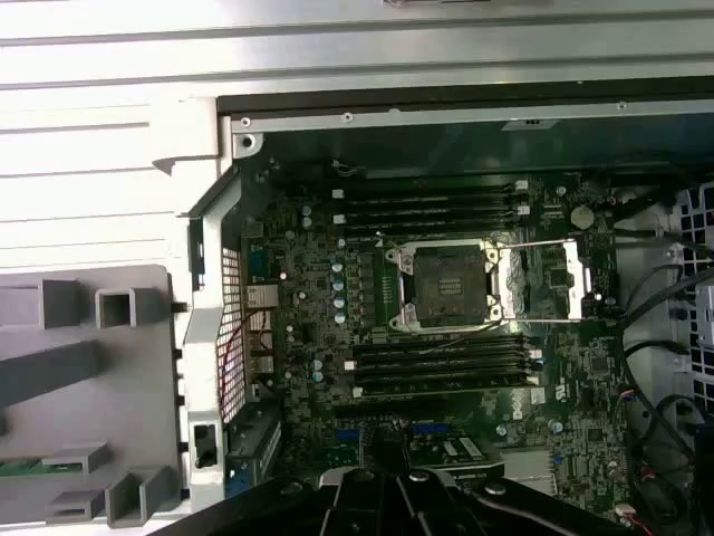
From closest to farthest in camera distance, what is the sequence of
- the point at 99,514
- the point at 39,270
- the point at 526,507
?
1. the point at 526,507
2. the point at 99,514
3. the point at 39,270

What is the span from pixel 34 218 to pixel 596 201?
0.482 m

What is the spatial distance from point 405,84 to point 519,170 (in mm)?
125

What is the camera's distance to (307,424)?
0.359m

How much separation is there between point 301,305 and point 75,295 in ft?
0.629

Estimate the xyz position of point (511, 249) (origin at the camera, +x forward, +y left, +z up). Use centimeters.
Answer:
(36.4, -12.8, 2.0)

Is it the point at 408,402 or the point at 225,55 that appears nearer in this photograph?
the point at 408,402

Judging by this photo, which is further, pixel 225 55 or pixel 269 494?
pixel 225 55

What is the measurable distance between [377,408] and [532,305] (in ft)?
0.504

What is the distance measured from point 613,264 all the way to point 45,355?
44.4cm

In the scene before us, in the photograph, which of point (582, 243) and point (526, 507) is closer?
point (526, 507)

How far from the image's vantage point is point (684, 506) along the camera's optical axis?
1.144 feet

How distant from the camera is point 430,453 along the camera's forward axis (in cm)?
30.9

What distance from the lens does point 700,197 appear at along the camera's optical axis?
1.166 ft

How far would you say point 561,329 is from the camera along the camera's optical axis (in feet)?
1.201

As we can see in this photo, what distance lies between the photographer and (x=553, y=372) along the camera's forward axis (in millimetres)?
365

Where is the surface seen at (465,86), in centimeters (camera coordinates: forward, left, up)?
(21.6, -5.4, 9.2)

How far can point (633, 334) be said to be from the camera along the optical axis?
381mm

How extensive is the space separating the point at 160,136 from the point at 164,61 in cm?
21.9

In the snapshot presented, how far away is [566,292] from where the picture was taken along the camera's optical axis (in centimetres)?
36.7

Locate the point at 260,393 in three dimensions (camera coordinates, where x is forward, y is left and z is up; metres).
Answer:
(0.348, 0.075, -0.094)

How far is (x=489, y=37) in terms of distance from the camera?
390mm

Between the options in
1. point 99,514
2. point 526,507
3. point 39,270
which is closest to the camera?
point 526,507
